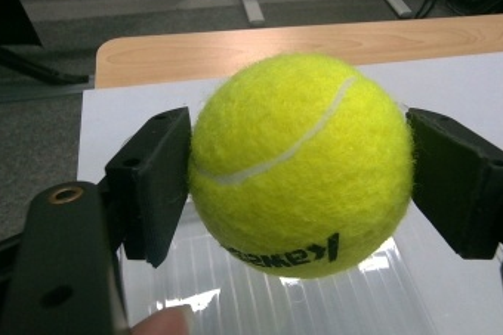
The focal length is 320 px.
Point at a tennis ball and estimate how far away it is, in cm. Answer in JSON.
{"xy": [299, 164], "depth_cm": 7.9}
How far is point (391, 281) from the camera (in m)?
0.20
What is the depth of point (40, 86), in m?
1.13
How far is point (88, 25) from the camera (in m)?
1.35
